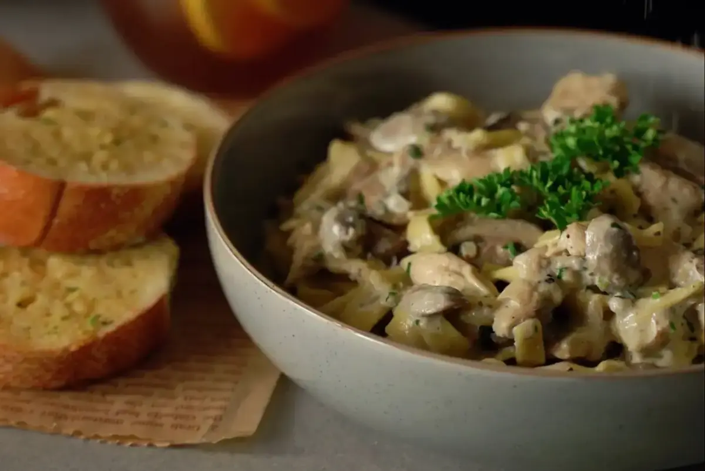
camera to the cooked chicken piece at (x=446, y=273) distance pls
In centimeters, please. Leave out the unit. 35.9
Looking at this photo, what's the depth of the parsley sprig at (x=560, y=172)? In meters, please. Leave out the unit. 0.372
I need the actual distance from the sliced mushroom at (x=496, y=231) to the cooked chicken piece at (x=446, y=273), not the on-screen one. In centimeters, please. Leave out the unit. 2.4
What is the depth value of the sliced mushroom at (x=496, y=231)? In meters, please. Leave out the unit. 0.372
